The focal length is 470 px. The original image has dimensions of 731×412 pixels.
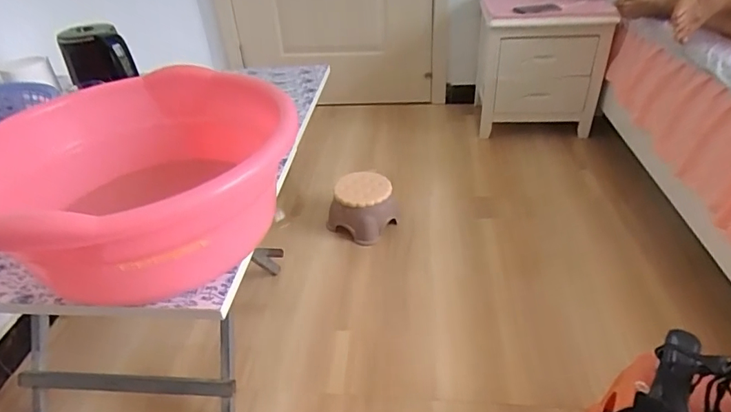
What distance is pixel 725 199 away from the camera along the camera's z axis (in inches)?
44.27

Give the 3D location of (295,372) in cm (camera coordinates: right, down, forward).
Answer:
(-22.9, 54.6, 153.4)

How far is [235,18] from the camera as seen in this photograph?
8.852ft

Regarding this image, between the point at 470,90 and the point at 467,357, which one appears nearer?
the point at 467,357

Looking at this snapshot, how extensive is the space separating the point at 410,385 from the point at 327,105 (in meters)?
1.455

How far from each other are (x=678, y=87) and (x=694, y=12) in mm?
200

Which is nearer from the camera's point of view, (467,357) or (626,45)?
(467,357)

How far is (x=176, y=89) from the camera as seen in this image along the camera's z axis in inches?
29.10

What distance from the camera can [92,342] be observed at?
1.638 metres

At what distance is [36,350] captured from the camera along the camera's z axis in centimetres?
103.6

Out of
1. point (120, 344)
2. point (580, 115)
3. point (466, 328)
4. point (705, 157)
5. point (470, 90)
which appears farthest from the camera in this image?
point (470, 90)

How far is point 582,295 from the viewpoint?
1524mm

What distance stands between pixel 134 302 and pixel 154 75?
38.7cm

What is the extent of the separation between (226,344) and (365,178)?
0.724 meters

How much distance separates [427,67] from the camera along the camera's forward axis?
6.984 ft

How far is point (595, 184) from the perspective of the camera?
1.730 meters

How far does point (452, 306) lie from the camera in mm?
1492

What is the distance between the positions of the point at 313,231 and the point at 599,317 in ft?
3.169

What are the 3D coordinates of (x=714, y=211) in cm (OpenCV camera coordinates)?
(85.6, 1.5, 115.9)

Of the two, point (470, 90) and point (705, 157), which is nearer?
point (705, 157)

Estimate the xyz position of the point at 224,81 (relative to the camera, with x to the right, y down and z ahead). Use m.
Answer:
(-0.212, -0.186, 0.703)

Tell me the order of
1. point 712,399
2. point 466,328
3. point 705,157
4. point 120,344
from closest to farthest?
point 712,399
point 705,157
point 466,328
point 120,344

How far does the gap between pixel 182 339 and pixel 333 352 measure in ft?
1.853
